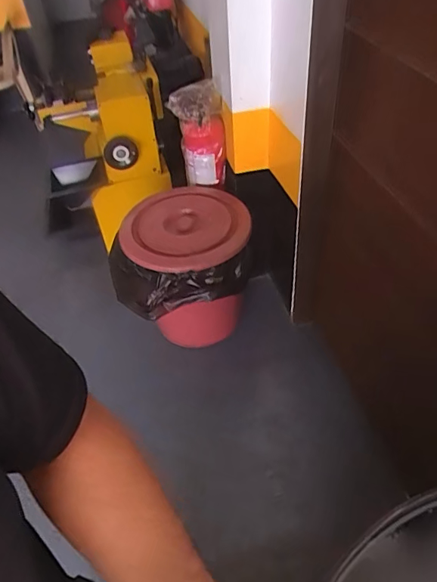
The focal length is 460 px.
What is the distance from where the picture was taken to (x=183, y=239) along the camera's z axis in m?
1.53

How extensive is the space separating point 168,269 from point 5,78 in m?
1.74

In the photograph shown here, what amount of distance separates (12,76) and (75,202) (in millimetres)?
981

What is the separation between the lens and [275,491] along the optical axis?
154.7cm

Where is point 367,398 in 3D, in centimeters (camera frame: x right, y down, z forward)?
(52.0, 37.7, 160.5)

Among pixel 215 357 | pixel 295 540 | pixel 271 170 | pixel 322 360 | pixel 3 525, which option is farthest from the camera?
pixel 215 357

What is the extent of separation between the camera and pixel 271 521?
1511 millimetres

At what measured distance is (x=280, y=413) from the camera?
170.1 cm

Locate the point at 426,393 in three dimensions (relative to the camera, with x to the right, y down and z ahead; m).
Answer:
(0.668, 0.330, 1.478)

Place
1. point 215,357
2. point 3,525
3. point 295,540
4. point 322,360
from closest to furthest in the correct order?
point 3,525 < point 295,540 < point 322,360 < point 215,357

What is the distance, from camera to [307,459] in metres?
1.57

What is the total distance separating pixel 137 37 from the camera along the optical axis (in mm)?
1901

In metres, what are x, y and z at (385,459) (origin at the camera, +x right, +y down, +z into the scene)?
(0.533, 0.536, 1.461)

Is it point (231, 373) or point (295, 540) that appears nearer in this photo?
point (295, 540)

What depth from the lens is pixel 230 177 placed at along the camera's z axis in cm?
171.4

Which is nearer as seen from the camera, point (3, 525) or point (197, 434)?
point (3, 525)

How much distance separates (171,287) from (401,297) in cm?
80.2

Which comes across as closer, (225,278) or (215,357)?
(225,278)

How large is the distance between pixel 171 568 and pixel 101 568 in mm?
53

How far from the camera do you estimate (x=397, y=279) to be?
65.98 inches

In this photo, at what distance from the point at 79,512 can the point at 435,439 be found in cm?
133.8

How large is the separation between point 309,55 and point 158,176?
1035 mm

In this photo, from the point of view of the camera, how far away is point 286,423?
1.68 metres
